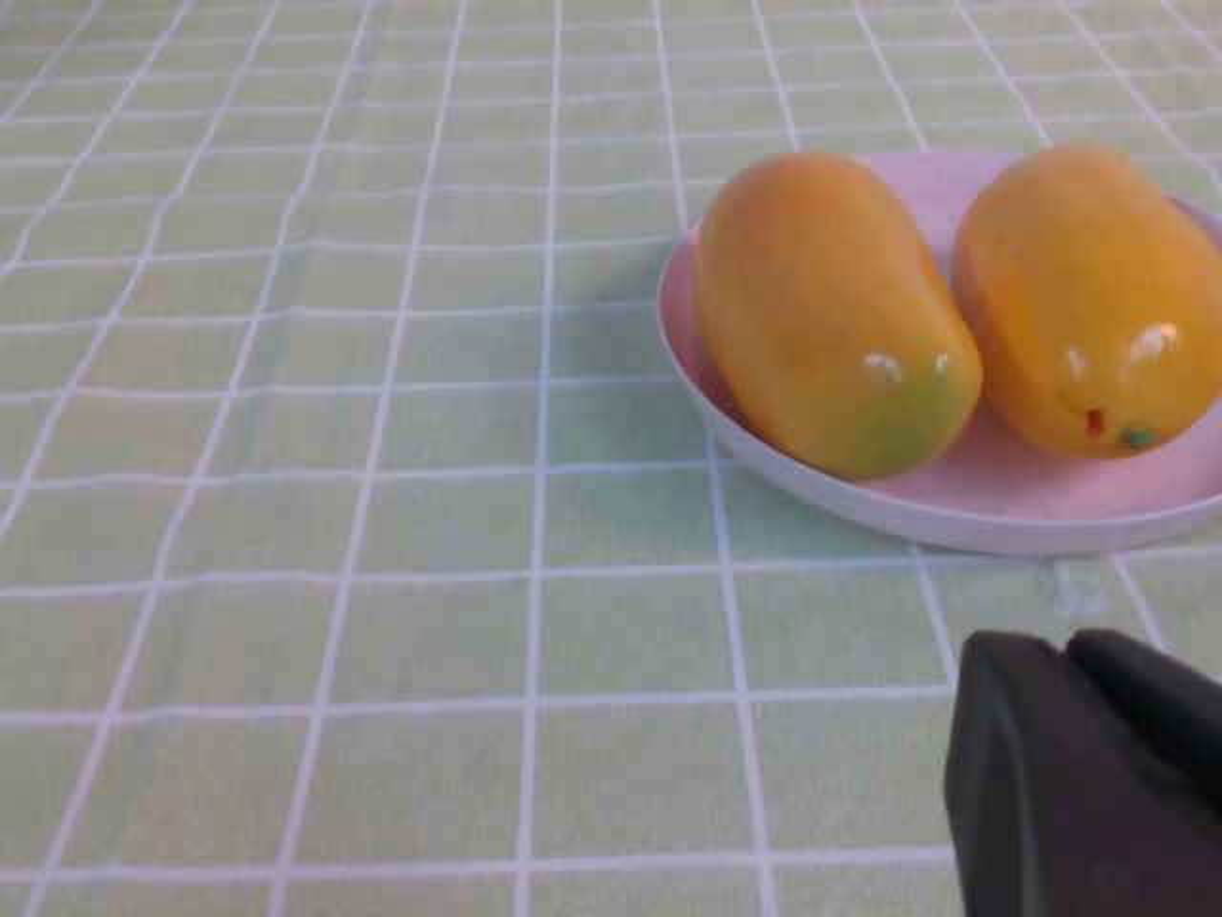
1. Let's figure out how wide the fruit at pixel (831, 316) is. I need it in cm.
6.1 cm
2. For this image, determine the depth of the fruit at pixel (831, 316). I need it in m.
0.276 m
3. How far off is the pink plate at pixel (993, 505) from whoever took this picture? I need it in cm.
29.9 cm
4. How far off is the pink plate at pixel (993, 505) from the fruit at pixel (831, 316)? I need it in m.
0.069 m
